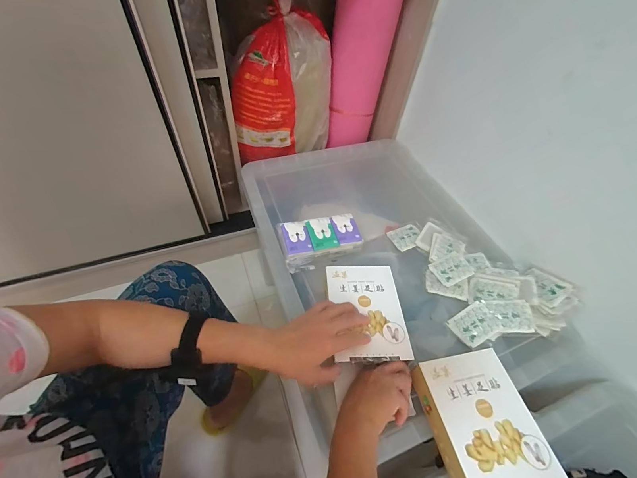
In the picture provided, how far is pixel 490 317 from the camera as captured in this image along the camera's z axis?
1.752ft

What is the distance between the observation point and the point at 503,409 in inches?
15.34

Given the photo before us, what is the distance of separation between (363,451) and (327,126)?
0.827 metres

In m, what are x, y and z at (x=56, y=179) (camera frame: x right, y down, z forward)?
(-0.704, -0.160, 0.785)

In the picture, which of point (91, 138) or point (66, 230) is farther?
point (66, 230)

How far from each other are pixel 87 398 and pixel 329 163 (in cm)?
69.8

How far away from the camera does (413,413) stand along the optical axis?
434 mm

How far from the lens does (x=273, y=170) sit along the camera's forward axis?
80.0 centimetres

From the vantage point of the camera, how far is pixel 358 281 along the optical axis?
51.9cm

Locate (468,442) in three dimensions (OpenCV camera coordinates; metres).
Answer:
(0.186, 0.254, 0.364)

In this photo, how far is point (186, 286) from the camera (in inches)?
17.42

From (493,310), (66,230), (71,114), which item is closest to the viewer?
(493,310)

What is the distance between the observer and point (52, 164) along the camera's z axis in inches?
29.88

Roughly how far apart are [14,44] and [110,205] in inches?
16.11

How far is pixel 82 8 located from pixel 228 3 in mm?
499

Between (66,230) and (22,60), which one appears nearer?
(22,60)

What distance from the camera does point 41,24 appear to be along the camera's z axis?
527 millimetres

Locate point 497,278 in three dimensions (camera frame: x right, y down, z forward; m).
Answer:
(0.358, 0.079, 0.586)

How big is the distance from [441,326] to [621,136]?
600mm

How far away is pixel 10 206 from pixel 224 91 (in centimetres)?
65.3

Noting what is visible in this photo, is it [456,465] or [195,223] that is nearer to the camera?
[456,465]

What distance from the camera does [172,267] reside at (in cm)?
45.4

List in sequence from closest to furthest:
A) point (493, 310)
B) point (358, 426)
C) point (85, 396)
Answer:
point (358, 426) < point (85, 396) < point (493, 310)
